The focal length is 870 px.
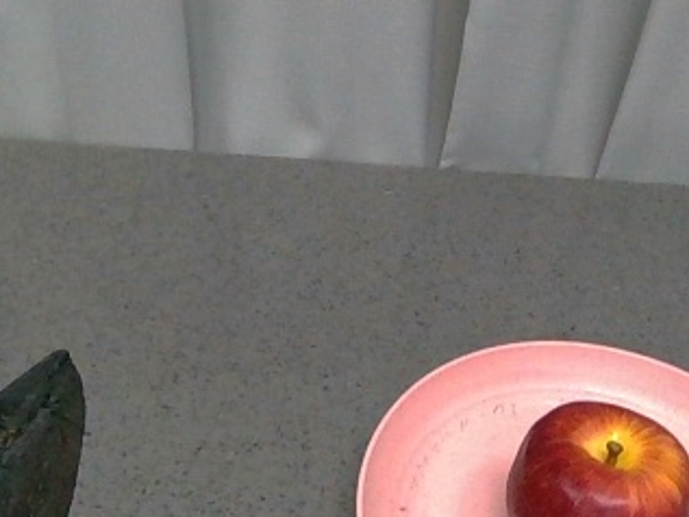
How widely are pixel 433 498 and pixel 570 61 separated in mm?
378

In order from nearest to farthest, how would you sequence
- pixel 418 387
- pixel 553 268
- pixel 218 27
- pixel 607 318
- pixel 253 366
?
pixel 418 387 < pixel 253 366 < pixel 607 318 < pixel 553 268 < pixel 218 27

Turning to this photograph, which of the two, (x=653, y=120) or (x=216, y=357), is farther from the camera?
(x=653, y=120)

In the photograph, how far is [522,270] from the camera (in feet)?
1.988

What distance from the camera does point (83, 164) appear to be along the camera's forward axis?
699 millimetres

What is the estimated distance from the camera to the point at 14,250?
601mm

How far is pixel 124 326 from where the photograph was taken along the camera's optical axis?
0.540m

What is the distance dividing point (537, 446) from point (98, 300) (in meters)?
0.307

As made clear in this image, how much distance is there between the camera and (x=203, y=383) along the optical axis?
503mm

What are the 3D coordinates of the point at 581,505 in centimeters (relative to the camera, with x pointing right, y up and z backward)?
(9.6, -10.0, -35.3)

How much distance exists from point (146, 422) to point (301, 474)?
92 millimetres

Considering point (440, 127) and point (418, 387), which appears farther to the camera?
point (440, 127)

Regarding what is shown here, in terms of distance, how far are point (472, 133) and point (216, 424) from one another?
0.338 m

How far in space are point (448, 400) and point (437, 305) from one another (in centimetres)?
11.0

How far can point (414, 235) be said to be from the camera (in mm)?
636

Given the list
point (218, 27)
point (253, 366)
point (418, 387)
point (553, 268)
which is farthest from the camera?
point (218, 27)

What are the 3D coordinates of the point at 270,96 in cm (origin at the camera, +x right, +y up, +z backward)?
(-5.9, 13.1, -69.6)

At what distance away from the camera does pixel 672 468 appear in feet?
1.195

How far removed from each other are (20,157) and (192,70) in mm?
158

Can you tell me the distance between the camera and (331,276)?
0.590 m

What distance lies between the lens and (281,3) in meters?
0.646

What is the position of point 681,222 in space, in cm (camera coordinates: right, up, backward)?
(26.1, 2.8, -66.8)

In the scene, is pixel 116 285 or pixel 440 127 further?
pixel 440 127
